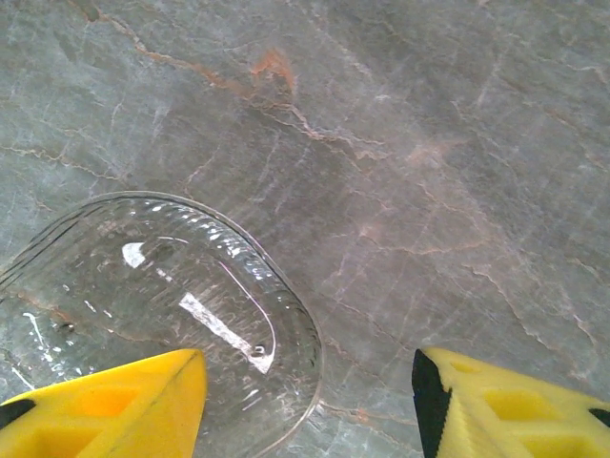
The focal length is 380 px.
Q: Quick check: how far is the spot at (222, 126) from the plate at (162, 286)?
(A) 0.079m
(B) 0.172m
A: A
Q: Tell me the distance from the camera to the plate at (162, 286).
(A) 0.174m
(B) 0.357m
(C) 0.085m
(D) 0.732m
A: A
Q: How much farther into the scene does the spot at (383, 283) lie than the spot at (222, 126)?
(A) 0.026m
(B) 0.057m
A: A
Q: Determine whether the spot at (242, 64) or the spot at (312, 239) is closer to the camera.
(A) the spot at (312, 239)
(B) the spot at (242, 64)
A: B
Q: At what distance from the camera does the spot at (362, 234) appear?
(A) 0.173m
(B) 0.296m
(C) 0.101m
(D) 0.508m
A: A
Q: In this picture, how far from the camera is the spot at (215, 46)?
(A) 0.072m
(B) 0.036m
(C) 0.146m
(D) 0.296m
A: C
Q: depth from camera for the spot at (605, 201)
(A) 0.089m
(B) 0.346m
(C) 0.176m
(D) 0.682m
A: C
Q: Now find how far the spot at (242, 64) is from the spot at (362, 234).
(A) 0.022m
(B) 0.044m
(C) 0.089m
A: C
